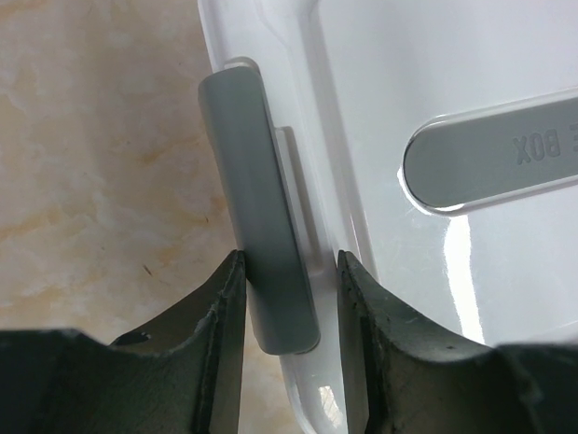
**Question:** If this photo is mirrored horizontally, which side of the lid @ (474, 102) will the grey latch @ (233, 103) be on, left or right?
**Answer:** right

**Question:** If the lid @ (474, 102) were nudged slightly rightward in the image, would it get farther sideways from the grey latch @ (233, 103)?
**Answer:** yes

